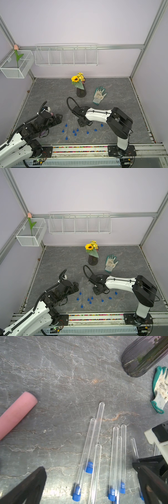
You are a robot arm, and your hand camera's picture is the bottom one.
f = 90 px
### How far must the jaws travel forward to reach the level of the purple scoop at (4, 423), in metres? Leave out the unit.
0.060

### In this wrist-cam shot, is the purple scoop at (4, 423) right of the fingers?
No.

